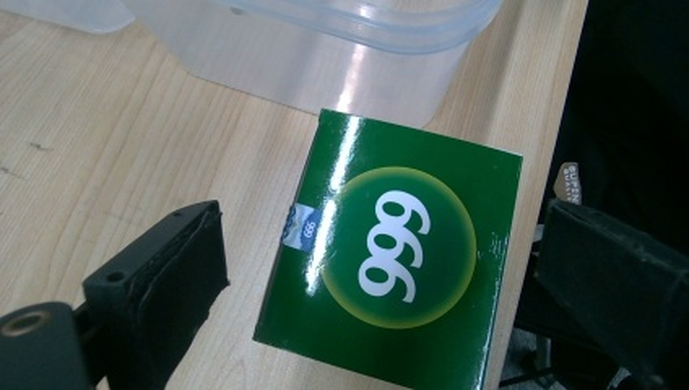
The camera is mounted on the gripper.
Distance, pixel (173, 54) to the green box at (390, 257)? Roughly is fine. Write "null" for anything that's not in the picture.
0.18 m

